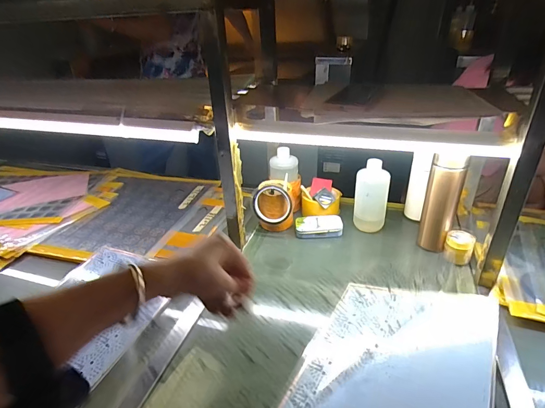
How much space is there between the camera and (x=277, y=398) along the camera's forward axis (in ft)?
1.30

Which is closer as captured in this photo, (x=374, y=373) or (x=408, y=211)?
(x=374, y=373)

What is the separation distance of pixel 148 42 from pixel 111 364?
1282mm

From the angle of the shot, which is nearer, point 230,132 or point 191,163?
point 230,132

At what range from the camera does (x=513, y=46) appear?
0.68 m

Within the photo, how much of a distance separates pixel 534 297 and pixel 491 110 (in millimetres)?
340

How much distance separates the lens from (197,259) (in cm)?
34.4

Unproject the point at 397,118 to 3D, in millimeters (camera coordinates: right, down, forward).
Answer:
(208, -142, 562)

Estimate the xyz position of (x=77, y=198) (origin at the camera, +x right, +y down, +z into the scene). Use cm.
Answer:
(-59.1, -1.7, 102.4)

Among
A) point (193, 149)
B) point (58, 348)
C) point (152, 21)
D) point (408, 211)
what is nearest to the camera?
point (58, 348)

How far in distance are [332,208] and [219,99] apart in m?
0.40

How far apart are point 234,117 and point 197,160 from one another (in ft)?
4.54

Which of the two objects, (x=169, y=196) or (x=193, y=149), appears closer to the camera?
(x=169, y=196)

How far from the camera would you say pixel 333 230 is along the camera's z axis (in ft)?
2.63

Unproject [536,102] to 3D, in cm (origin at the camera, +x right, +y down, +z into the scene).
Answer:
(38.2, -14.7, 48.8)

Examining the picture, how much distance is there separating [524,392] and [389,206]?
0.51 m

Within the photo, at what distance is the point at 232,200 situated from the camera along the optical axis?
2.339 ft

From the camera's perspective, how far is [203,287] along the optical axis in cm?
36.0

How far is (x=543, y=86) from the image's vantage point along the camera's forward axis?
0.48 m

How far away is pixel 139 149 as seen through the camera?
1688mm

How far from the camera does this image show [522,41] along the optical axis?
2.151ft

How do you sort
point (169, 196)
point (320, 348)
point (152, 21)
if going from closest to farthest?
1. point (320, 348)
2. point (169, 196)
3. point (152, 21)

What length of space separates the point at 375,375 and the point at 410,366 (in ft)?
0.17
